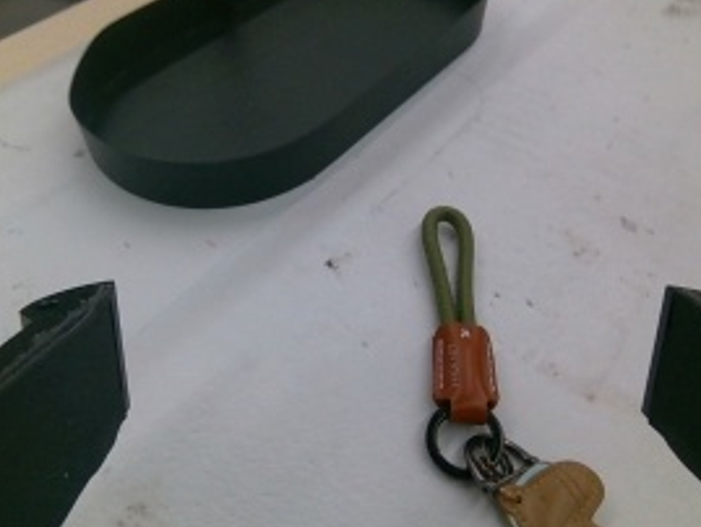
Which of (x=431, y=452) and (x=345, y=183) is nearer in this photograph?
(x=431, y=452)

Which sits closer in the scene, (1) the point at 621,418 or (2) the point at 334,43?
(1) the point at 621,418

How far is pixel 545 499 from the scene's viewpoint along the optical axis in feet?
0.62

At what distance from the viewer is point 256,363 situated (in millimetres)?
226

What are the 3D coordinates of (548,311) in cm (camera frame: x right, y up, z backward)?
(8.5, -2.1, -24.6)

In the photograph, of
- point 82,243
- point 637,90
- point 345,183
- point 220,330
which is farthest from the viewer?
point 637,90

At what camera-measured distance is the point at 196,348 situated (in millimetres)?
230

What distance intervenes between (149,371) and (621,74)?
1.067 feet

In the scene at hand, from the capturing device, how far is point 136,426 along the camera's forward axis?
8.18 inches

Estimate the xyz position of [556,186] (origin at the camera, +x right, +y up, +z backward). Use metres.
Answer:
(0.105, 0.039, -0.294)

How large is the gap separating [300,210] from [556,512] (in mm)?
170

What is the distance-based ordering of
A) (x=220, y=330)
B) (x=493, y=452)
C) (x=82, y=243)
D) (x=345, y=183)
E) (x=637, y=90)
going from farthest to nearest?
1. (x=637, y=90)
2. (x=345, y=183)
3. (x=82, y=243)
4. (x=220, y=330)
5. (x=493, y=452)

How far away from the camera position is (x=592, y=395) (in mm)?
222

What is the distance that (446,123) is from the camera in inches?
12.77

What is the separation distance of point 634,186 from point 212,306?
0.721 feet

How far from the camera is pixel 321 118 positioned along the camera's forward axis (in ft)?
1.06

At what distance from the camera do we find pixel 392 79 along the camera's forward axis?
0.31 m

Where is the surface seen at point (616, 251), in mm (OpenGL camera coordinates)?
(123, 5, -268)

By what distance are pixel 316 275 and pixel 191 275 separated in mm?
56

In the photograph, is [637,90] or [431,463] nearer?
[431,463]

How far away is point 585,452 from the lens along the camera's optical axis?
0.680 feet

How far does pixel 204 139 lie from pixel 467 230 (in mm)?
152

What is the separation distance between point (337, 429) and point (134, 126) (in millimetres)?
210
